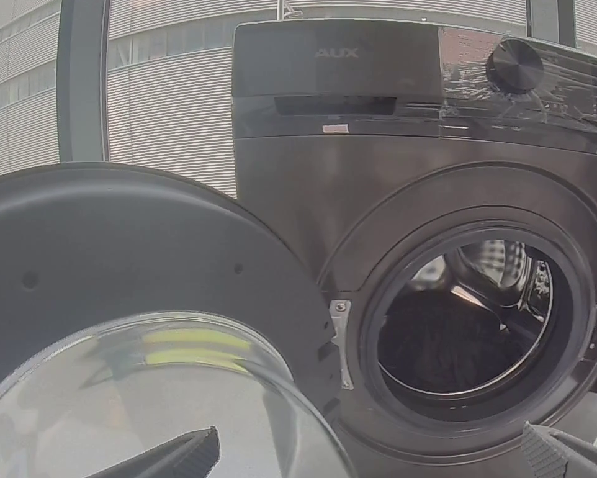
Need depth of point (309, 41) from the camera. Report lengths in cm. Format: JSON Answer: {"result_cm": 30.3}
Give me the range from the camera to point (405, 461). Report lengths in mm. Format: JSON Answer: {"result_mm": 411}
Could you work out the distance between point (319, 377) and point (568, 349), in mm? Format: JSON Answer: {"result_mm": 362}
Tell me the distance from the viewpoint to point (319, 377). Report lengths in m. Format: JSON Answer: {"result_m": 0.320}
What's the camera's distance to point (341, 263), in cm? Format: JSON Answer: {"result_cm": 36.0}
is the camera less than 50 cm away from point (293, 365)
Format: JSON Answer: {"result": true}
